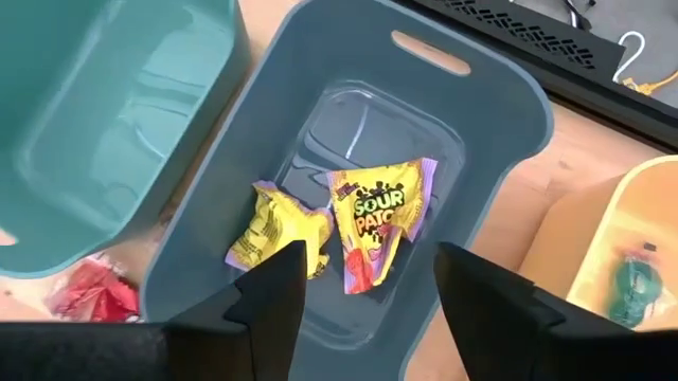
> left or right of the jaws: the yellow packet near column 283, row 223
Left
> left or right of the jaws: the teal bin near column 123, row 69
Left
> left or right of the jaws: the yellow bin near column 639, row 194
Right
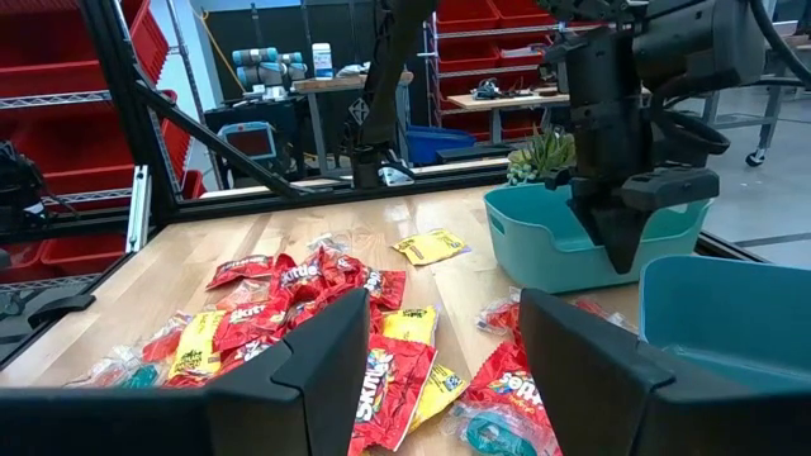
> left or right of the jaws: the blue bin near column 550, row 257
Right
> left or right of the jaws: the red candy packet near column 401, row 360
Left
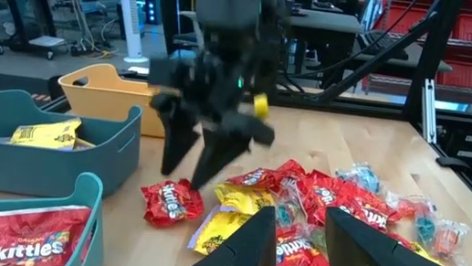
> left or right of the jaws: the teal bin near column 27, row 170
Left
> left or right of the jaws: the yellow packet near column 245, row 199
Left
